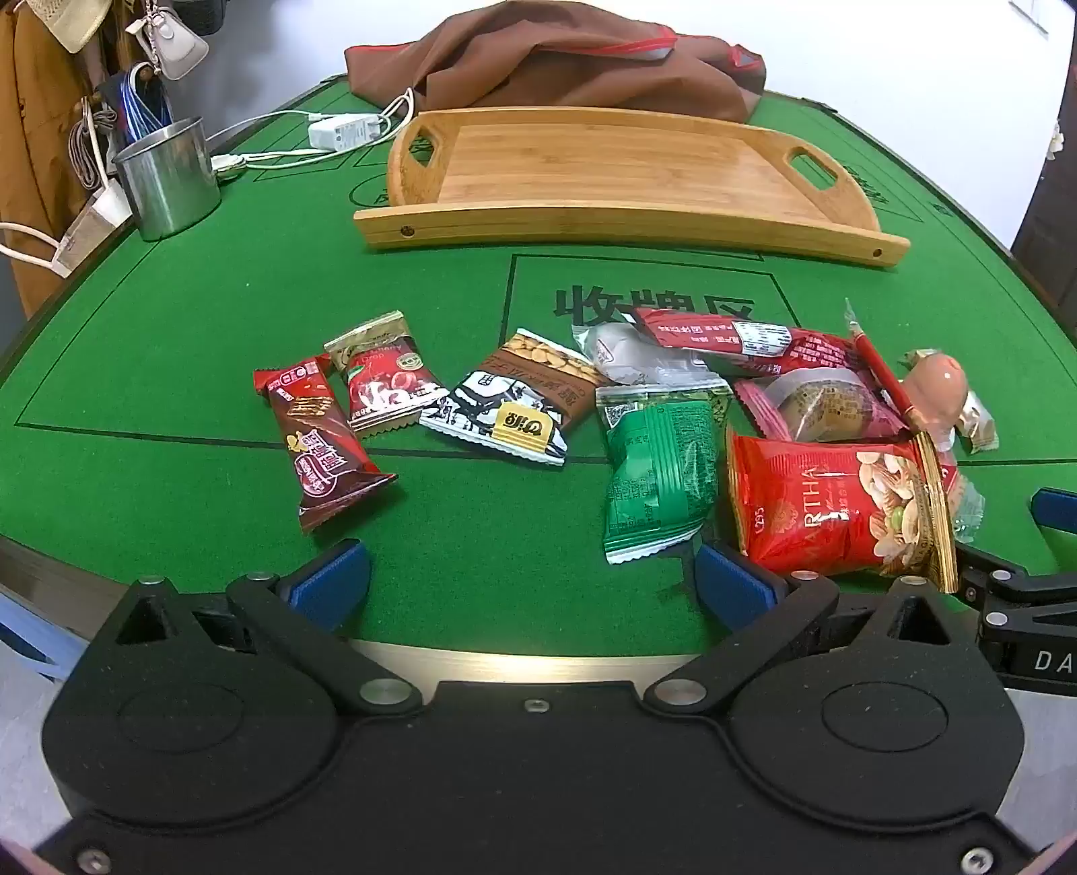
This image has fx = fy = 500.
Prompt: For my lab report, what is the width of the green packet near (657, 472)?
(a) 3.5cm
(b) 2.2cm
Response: a

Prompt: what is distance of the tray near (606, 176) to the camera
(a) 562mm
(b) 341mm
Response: b

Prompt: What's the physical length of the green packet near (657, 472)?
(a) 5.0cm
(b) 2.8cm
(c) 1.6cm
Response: a

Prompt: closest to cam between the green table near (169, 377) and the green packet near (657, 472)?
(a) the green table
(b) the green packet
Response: b

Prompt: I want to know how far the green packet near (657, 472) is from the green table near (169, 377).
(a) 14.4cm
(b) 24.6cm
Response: b

